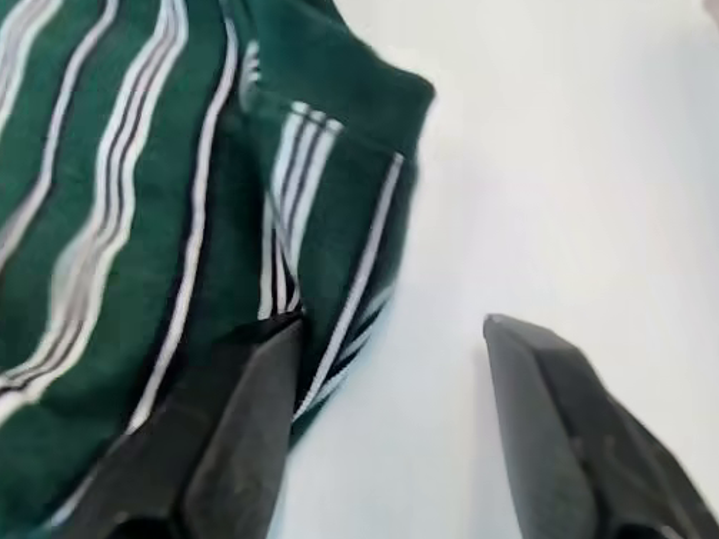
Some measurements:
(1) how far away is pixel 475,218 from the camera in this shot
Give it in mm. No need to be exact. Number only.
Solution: 116
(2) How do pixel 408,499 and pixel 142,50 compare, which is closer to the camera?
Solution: pixel 408,499
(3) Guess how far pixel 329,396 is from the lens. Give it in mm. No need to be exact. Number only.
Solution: 100
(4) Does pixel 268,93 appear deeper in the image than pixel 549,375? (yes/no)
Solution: Yes.
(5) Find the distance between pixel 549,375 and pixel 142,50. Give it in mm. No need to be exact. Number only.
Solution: 128
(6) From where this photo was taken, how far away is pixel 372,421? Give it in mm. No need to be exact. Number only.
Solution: 100
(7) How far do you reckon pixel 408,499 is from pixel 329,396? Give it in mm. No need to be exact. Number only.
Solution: 28
